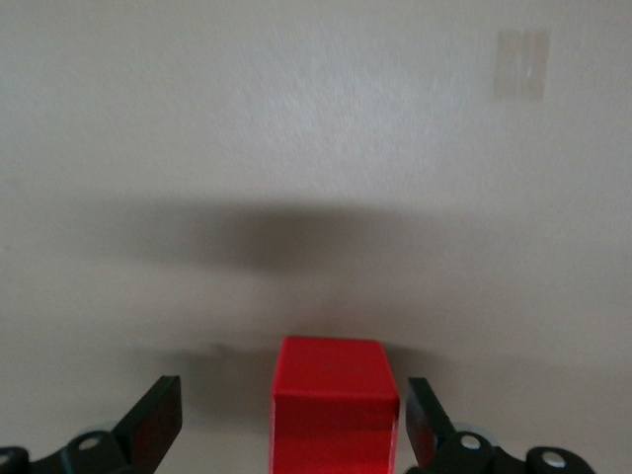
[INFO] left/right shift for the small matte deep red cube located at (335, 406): right: 1.7 cm
